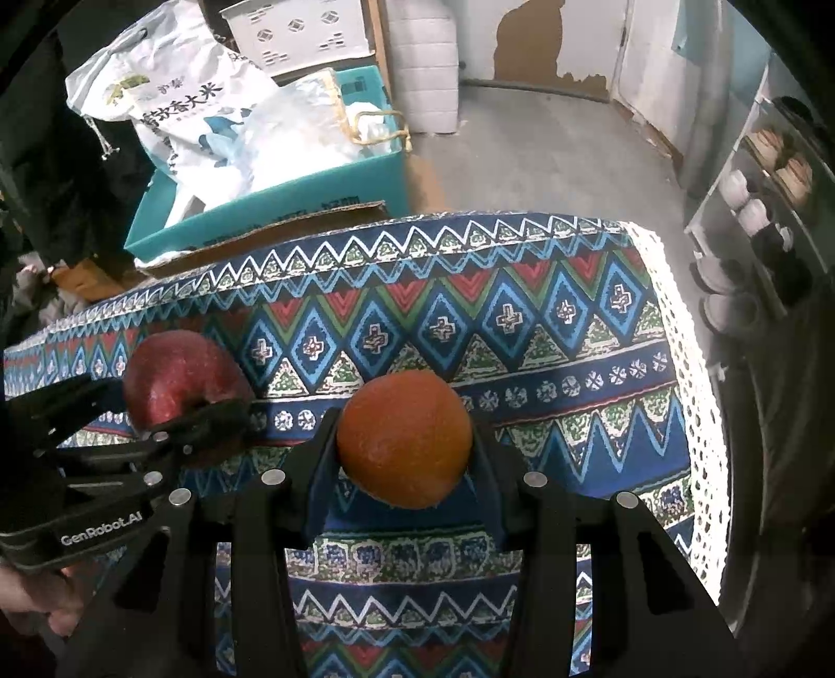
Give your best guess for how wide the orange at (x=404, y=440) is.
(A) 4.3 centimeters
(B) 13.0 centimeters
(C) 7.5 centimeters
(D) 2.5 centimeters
A
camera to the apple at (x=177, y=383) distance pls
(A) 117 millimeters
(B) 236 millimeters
A
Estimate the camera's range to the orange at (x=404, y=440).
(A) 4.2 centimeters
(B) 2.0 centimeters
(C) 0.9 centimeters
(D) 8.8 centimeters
D
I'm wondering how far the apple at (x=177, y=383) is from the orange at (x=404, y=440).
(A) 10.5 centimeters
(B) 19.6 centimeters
A
